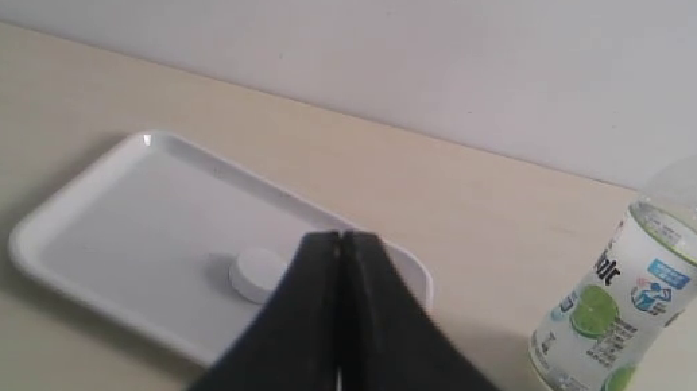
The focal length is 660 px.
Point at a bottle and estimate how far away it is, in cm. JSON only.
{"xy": [647, 291], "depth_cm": 41.8}
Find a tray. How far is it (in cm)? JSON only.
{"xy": [88, 221], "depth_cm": 42.6}
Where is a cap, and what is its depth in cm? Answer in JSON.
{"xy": [255, 273], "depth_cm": 43.1}
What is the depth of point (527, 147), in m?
0.83
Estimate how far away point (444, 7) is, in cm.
69.7
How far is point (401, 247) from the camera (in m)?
0.54
